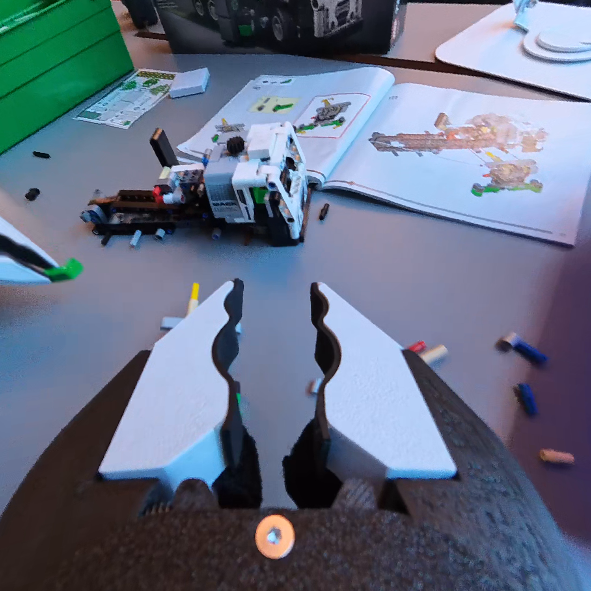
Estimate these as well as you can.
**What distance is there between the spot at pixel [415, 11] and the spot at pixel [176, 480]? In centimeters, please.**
They're about 63.7 cm apart.

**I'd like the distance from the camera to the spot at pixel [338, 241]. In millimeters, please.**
About 265 mm from the camera.

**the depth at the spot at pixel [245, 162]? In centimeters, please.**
Approximately 23.3 cm.

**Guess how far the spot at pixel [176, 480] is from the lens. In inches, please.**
The depth is 2.3 in.

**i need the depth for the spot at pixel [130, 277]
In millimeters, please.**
About 273 mm.

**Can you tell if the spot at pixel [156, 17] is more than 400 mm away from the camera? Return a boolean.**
true

